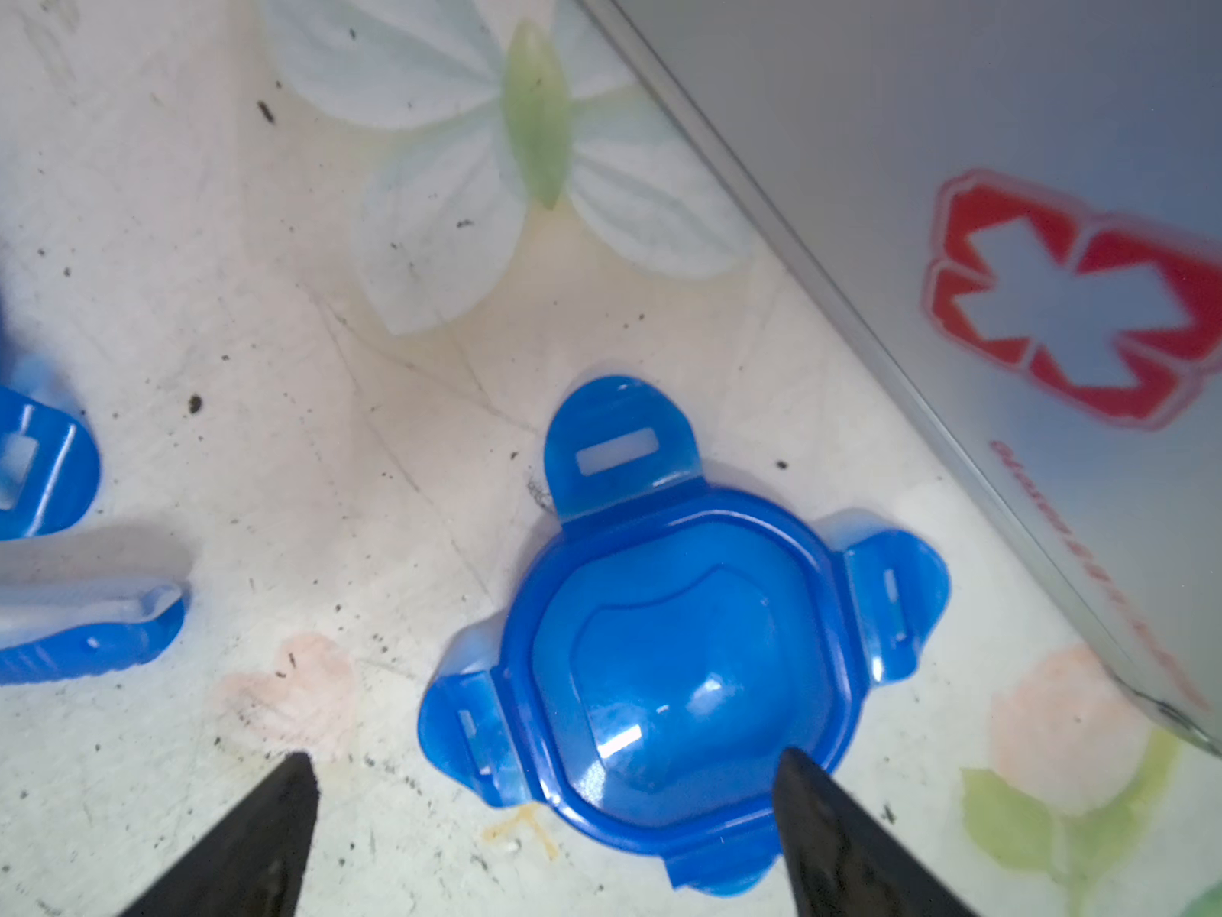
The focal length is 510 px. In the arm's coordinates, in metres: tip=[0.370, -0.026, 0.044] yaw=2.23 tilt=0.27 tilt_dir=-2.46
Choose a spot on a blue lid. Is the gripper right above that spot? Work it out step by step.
Blue lid: at (700, 644)
Spot straight below the gripper: (545, 684)
Gap right in the picture ≈ 0.037 m
Gap up in the picture ≈ 0.010 m
Picture right, in the arm's axes = (cos(yaw), sin(yaw)) = (cos(2.23), sin(2.23)) = (-0.612, 0.790)
Picture up, in the arm's axes = (-sin(yaw), cos(yaw)) = (-0.790, -0.612)
Move = gap right * picture right + gap up * picture up = 0.037 * (-0.612, 0.790) + 0.010 * (-0.790, -0.612) = (-0.031, 0.023) m
New position = tip + move = (0.370, -0.026) + (-0.031, 0.023) = (0.339, -0.003) m
Distance to move = sqrt((-0.031)^2 + 0.023^2) = 0.039 m
Lined up (within 0.02 m)? 0.039 >= 0.02, so no
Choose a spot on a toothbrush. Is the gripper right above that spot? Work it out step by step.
Toothbrush: at (105, 638)
Spot straight below the gripper: (545, 684)
Gap right in the picture ≈ -0.097 m
Gap up in the picture ≈ 0.013 m
Picture right, in the arm's axes = (cos(yaw), sin(yaw)) = (cos(2.23), sin(2.23)) = (-0.612, 0.790)
Picture up, in the arm's axes = (-sin(yaw), cos(yaw)) = (-0.790, -0.612)
Move = gap right * picture right + gap up * picture up = -0.097 * (-0.612, 0.790) + 0.013 * (-0.790, -0.612) = (0.049, -0.085) m
New position = tip + move = (0.370, -0.026) + (0.049, -0.085) = (0.419, -0.111) m
Distance to move = sqrt(0.049^2 + (-0.085)^2) = 0.098 m
Lined up (within 0.02 m)? 0.098 >= 0.02, so no
